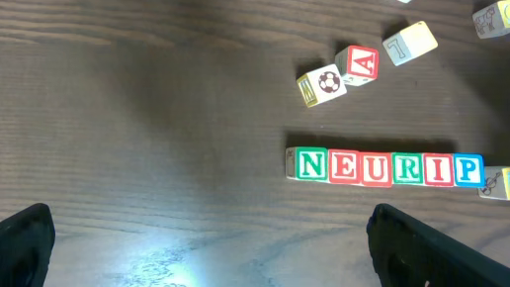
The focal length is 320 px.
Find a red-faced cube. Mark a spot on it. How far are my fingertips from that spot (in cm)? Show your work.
Where the fingertips would meet: at (204, 223), depth ≈ 9.5 cm
Red-faced cube: at (358, 58), depth ≈ 30.5 cm
Ahead = object depth - fingertip depth = 30.5 - 9.5 = 21.0 cm
Right of the fingertips ≈ 14.4 cm
Down from the fingertips ≈ -8.2 cm
Total distance = sqrt(ahead^2 + right^2 + down^2) = sqrt(21.0^2 + 14.4^2 + (-8.2)^2) = 26.8 cm
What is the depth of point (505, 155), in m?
0.332
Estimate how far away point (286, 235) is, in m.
0.303
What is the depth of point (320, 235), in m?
0.305
